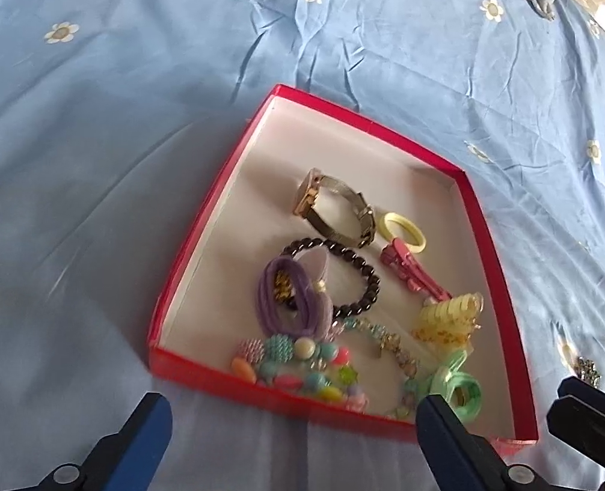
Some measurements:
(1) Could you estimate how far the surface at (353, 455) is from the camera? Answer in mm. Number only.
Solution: 149
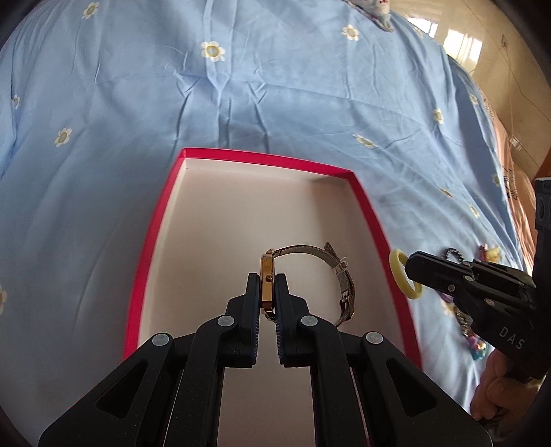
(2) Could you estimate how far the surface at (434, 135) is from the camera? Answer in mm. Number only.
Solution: 404
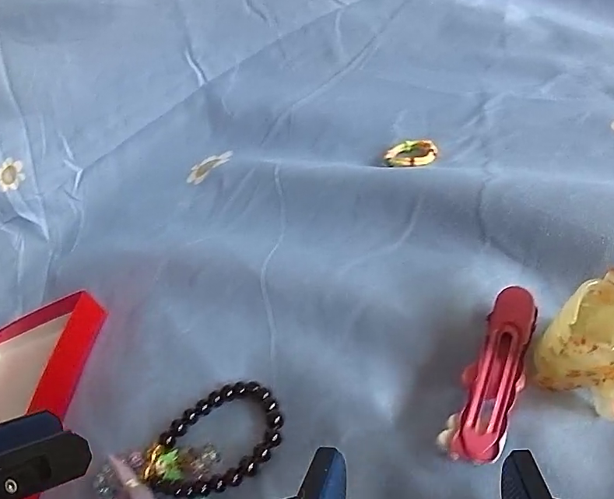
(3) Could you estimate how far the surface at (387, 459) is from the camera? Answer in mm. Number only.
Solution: 144
